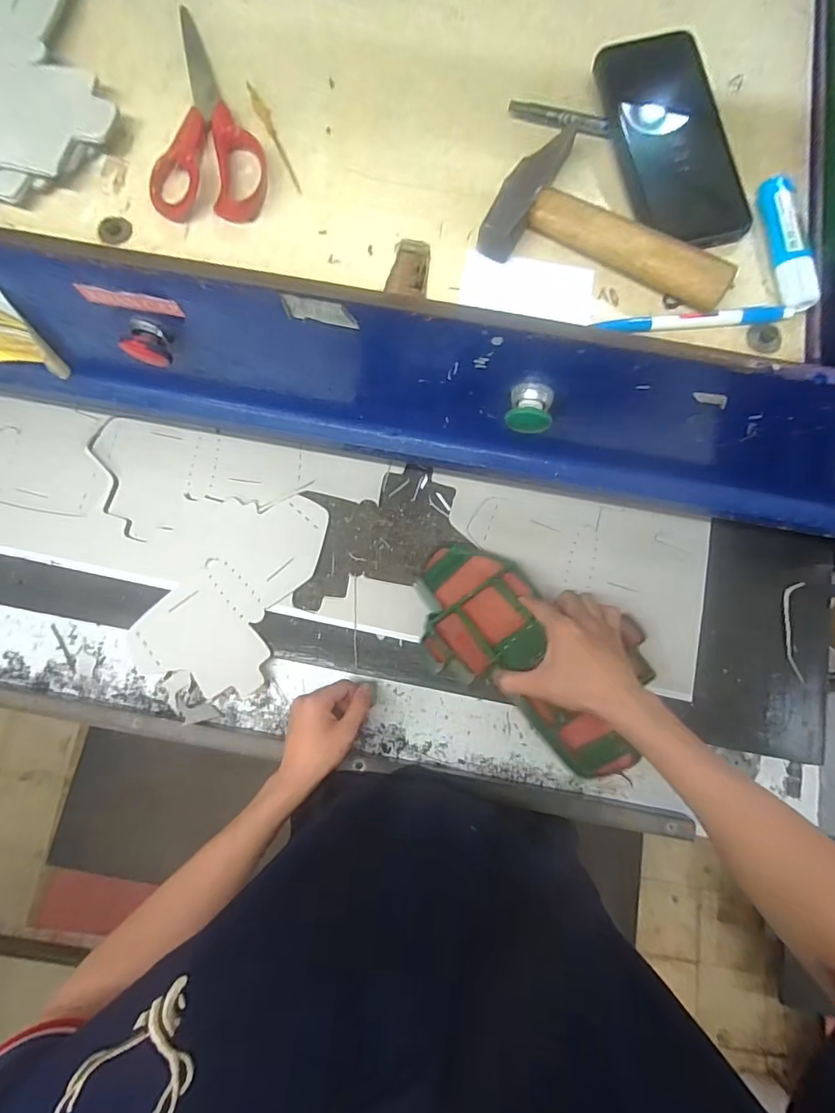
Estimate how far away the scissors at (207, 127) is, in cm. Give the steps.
Edge pixels: (190, 14), (157, 212)
Real size across the line of sight ≈ 15.0 cm
Apparent size = √((190 - 157)² + (212 - 14)²) = 201 px
Focal length ≈ 490 px
Distance from the camera = focal length × real size / apparent size = 490 × 15.0 / 201 = 36.6 cm
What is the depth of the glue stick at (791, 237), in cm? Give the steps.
Edge pixels: (769, 179), (805, 311)
Real size across the line of sight ≈ 9.7 cm
Apparent size = √((805 - 769)² + (311 - 179)²) = 137 px
Distance from the camera = focal length × real size / apparent size = 490 × 9.7 / 137 = 34.7 cm
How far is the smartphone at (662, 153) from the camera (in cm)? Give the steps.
Edge pixels: (638, 38), (706, 249)
Real size across the line of sight ≈ 16.0 cm
Apparent size = √((706 - 638)² + (249 - 38)²) = 222 px
Distance from the camera = focal length × real size / apparent size = 490 × 16.0 / 222 = 35.3 cm
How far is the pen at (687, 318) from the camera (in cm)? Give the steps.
Edge pixels: (596, 329), (807, 310)
Real size across the line of sight ≈ 14.6 cm
Apparent size = √((807 - 596)² + (329 - 310)²) = 212 px
Distance from the camera = focal length × real size / apparent size = 490 × 14.6 / 212 = 33.7 cm
